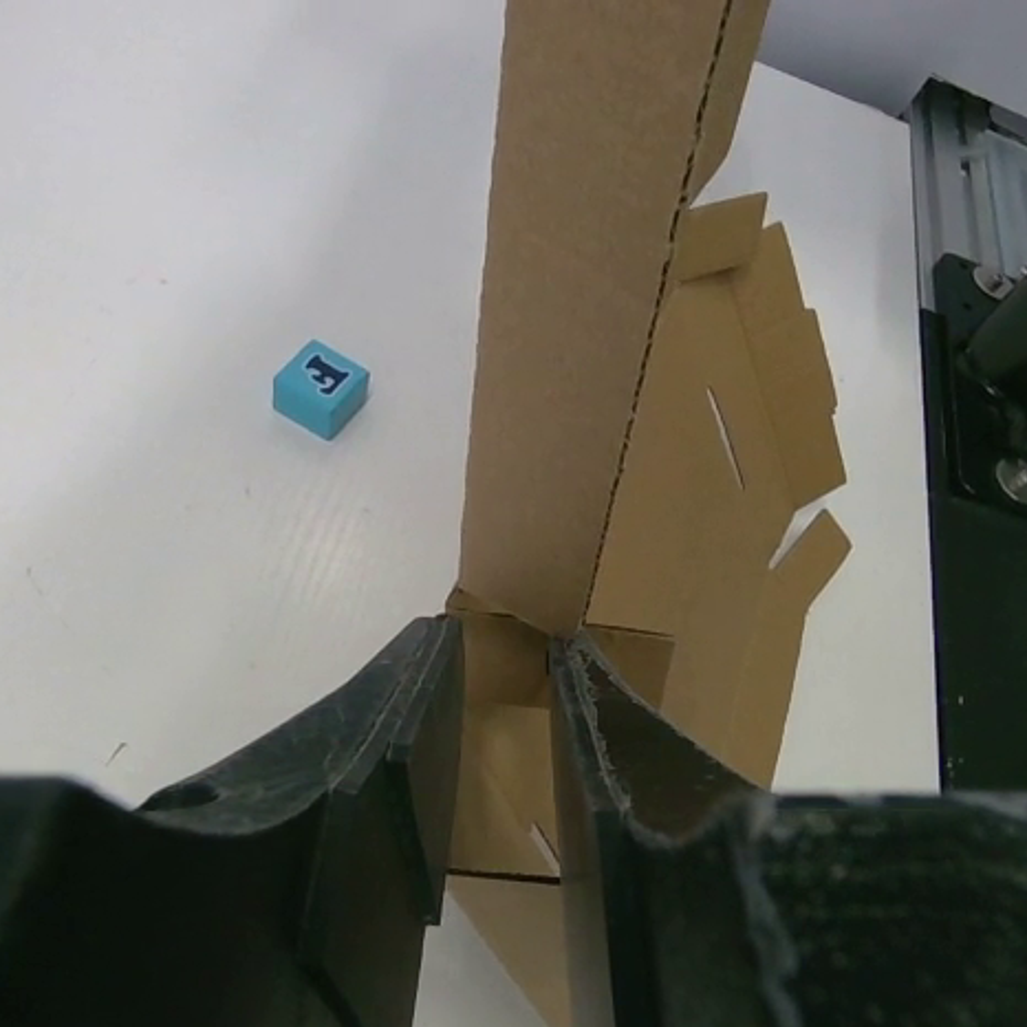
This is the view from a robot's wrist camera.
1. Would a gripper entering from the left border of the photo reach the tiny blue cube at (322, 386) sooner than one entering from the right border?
yes
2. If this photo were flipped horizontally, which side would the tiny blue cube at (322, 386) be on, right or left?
right
